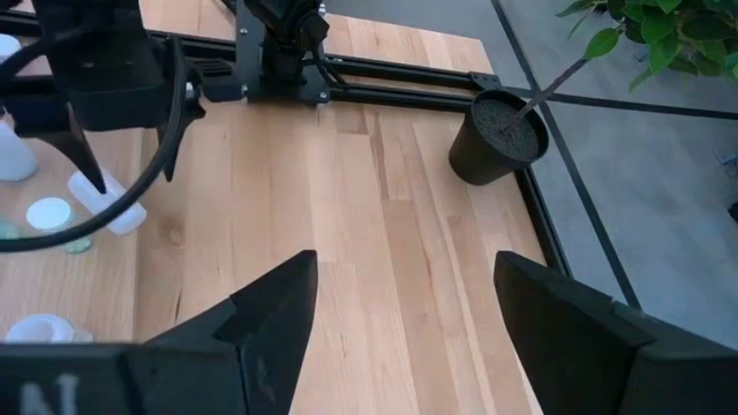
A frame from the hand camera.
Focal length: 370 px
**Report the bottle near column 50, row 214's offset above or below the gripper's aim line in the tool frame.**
4.7 centimeters down.

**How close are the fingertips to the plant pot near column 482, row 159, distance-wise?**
43.2 centimeters.

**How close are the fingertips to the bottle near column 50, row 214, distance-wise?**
30.6 centimeters.

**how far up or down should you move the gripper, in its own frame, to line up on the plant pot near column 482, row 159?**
6.2 centimeters down.

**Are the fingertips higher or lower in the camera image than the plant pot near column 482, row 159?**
Lower.

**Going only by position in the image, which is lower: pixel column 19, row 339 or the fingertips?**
Pixel column 19, row 339.

